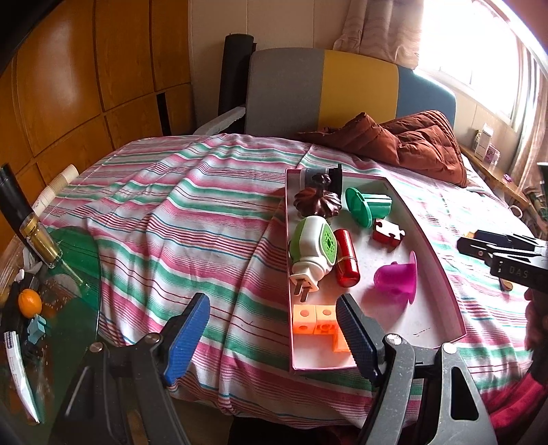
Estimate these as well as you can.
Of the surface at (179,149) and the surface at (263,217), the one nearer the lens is the surface at (263,217).
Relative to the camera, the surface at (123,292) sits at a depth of 7.9 inches.
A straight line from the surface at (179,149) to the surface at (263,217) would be 15.6 inches long.
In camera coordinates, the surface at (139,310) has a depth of 7.4 inches.
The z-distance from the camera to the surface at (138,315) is 7.3 inches.
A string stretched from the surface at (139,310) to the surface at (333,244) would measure 8.9 inches.
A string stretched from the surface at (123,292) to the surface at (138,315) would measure 1.6 inches.
